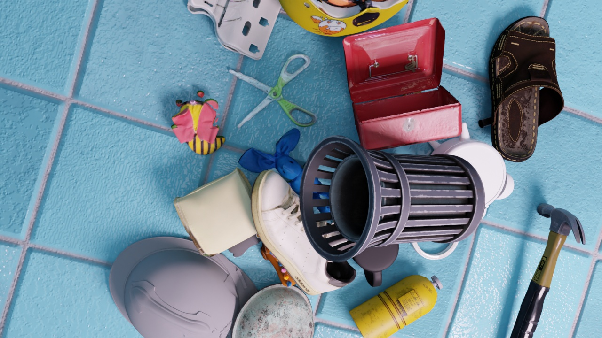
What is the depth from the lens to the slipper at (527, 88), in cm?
74.6
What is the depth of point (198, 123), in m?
0.688
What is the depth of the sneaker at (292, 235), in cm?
67.0
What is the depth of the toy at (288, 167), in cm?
72.4
